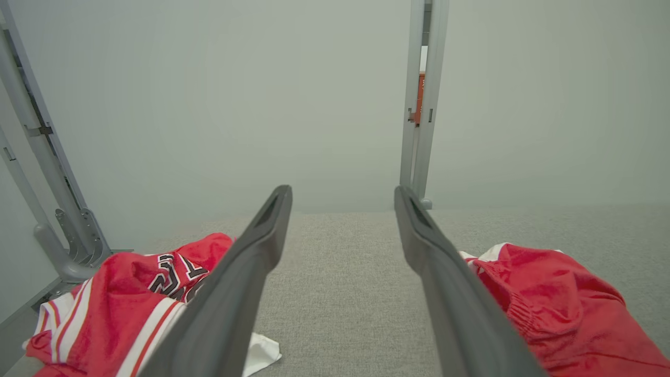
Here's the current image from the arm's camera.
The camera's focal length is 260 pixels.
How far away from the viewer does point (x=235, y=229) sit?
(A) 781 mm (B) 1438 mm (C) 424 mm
(C)
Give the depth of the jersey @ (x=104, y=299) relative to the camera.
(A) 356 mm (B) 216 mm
(B)
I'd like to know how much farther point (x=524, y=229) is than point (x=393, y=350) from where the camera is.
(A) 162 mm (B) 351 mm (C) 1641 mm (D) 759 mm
(A)
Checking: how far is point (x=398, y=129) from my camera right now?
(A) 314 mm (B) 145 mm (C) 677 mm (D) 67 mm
(C)
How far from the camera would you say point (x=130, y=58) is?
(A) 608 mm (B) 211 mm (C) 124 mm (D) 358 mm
(A)
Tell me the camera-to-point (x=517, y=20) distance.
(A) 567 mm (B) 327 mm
(A)
